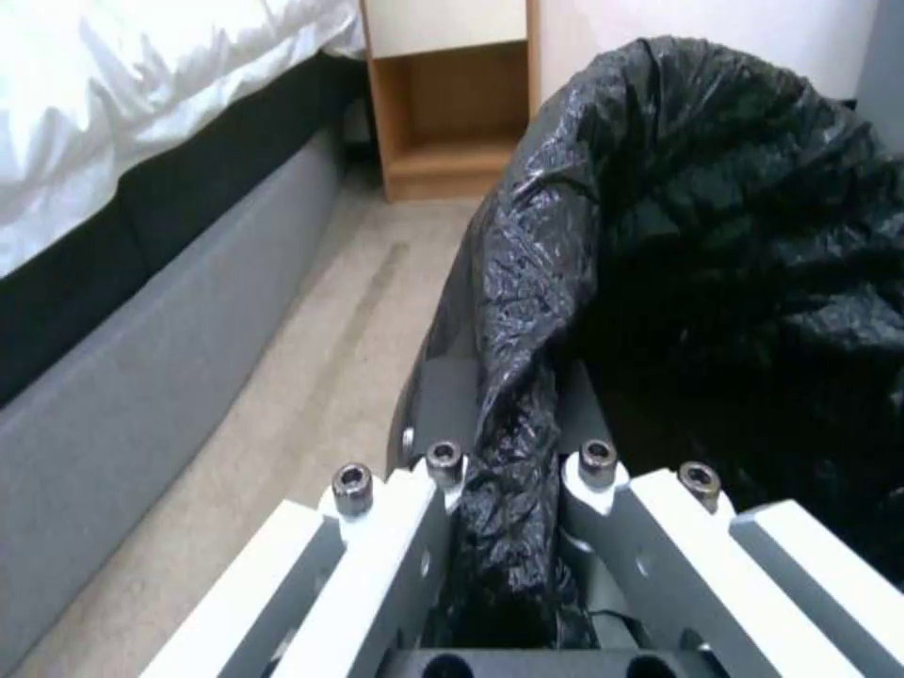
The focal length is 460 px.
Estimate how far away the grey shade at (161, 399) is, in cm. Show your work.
Real span ≈ 18.9 cm
Edge pixels: (88, 337), (206, 437)
Span in the image = √((206 - 88)² + (437 - 337)²) = 155 px
Distance from the camera = focal length × real span / span in the image = 460 × 18.9 / 155 = 56.1 cm
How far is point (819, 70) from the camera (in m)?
1.213
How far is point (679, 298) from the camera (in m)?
0.187
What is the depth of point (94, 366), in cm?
51.5
